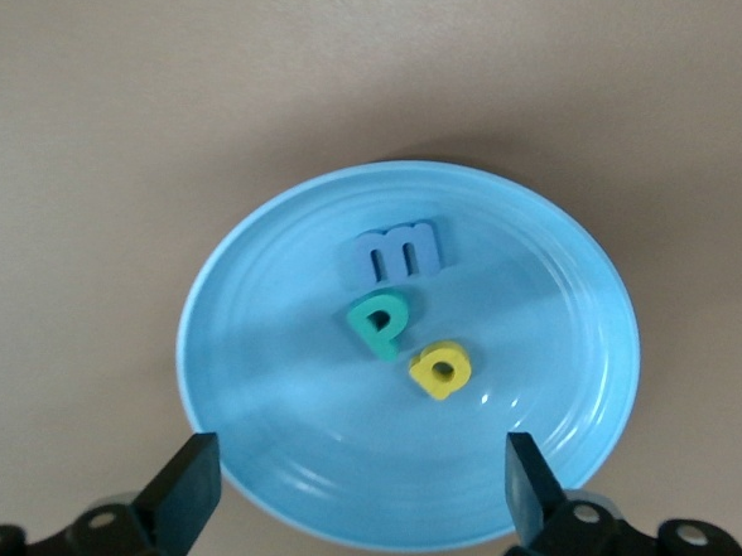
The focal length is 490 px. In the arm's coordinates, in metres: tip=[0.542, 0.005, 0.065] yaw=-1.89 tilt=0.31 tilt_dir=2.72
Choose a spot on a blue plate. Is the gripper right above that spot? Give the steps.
Blue plate: pixel (240, 392)
Where the gripper would land: (375, 350)
Error right in the picture ≈ -0.063 m
Error up in the picture ≈ -0.021 m
Picture right, in the arm's axes = (cos(yaw), sin(yaw)) = (cos(-1.89), sin(-1.89)) = (-0.314, -0.949)
Picture up, in the arm's axes = (-sin(yaw), cos(yaw)) = (0.949, -0.314)
Move = error right × picture right + error up × picture up = -0.063 × (-0.314, -0.949) + (-0.021) × (0.949, -0.314) = (0.000, 0.066) m
New position = tip + move = (0.542, 0.005) + (0.000, 0.066) = (0.542, 0.071) m
Distance to move = √(0.000² + 0.066²) = 0.066 m
Lined up (within 0.02 m)? 0.066 ≥ 0.02, so no
